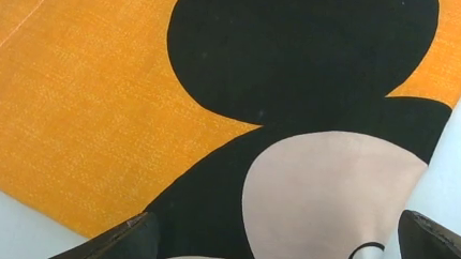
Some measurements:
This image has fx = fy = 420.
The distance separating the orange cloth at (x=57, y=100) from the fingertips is 5.6 inches.
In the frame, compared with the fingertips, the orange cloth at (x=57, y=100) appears higher.
